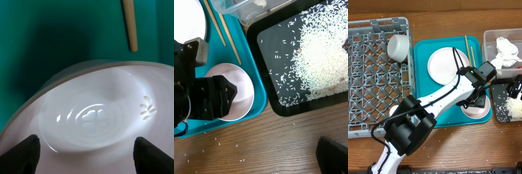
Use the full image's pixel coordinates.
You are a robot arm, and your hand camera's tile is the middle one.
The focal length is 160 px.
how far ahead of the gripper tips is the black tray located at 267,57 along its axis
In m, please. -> About 0.250 meters.
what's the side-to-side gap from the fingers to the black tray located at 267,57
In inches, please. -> Right: 2.1 inches.
